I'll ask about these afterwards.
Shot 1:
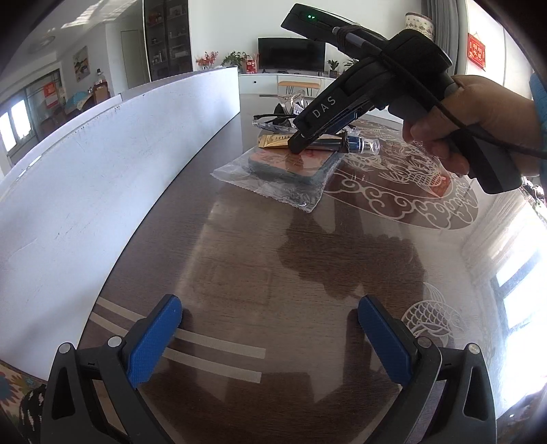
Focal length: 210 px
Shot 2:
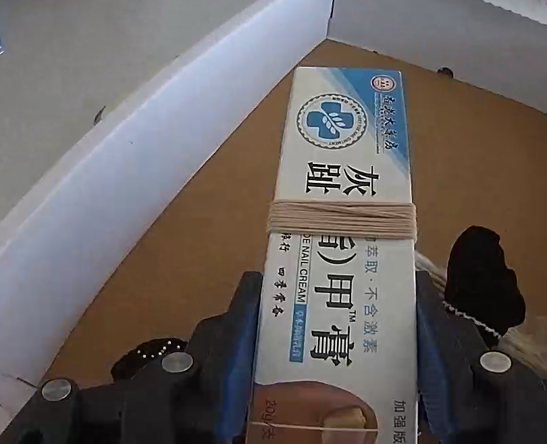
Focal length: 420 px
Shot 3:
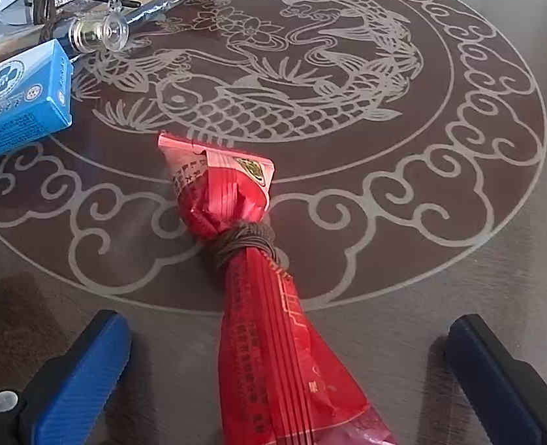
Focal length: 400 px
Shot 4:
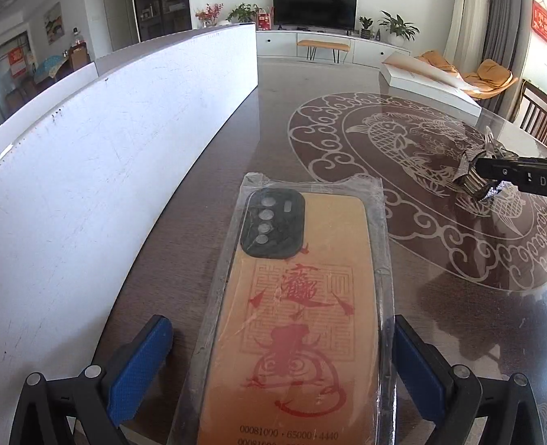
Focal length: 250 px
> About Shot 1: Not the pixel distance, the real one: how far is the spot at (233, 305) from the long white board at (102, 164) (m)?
roughly 0.130 m
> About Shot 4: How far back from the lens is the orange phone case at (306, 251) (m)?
roughly 0.126 m
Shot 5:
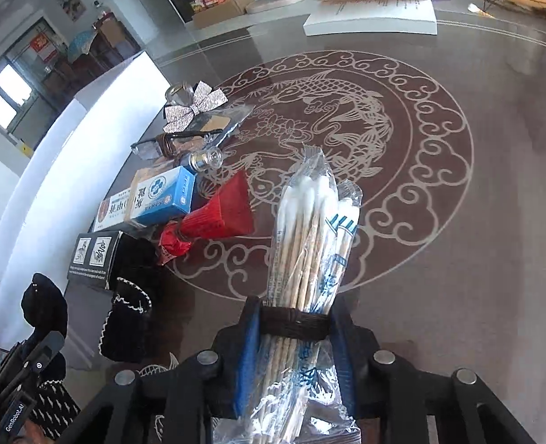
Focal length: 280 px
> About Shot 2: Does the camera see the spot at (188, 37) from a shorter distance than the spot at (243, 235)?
no
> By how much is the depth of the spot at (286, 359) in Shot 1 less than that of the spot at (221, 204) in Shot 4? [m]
0.072 m
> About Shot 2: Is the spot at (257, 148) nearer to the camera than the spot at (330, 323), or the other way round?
the spot at (330, 323)
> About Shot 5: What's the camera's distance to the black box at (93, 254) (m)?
roughly 0.241 m
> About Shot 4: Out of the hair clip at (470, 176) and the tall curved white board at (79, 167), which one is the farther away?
the hair clip
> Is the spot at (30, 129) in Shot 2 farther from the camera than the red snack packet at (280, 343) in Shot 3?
yes
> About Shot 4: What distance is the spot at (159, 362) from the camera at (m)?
roughly 0.088 m
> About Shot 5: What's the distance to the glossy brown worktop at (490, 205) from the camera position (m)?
roughly 0.157 m
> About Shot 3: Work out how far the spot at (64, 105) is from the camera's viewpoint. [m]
roughly 0.154 m
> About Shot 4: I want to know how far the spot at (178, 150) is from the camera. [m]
roughly 0.172 m
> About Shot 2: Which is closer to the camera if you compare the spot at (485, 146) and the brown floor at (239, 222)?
the brown floor at (239, 222)
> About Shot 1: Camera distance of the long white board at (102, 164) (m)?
roughly 0.105 m
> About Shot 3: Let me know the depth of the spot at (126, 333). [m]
roughly 0.114 m
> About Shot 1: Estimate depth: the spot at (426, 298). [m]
roughly 0.113 m
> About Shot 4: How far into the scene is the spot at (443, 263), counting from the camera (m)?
roughly 0.134 m
